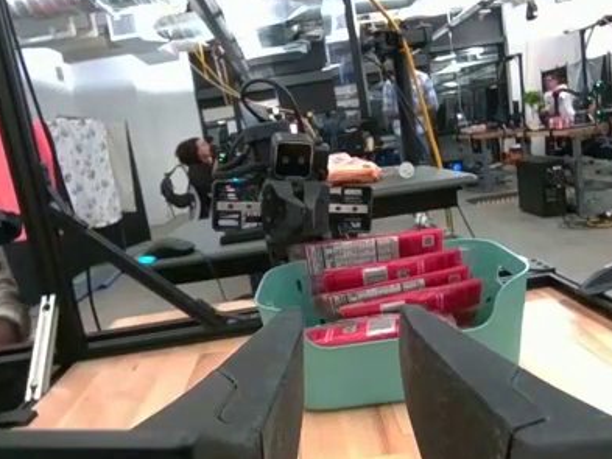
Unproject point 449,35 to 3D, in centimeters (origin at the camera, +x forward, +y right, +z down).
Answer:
(520.5, 148.2, -201.1)

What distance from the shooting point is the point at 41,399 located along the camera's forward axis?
0.64 m

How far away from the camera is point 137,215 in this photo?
4814 mm

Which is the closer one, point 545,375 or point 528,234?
point 545,375

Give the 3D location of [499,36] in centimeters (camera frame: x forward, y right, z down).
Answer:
(517.6, 199.0, -198.8)

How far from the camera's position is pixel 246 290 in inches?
41.33

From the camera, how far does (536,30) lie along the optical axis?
16.559ft

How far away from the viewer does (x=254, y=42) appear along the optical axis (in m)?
4.81

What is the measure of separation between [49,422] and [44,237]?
0.26 meters

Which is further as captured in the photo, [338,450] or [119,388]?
[119,388]

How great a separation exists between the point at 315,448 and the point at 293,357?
40.5 cm

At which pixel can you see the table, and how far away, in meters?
(142, 383), 0.635 meters

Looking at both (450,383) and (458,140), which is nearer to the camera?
(450,383)

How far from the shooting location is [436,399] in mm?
82

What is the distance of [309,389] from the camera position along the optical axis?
0.49 meters

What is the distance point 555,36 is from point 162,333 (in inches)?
212.34

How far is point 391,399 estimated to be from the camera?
1.616 ft

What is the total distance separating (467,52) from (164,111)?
3.15 meters
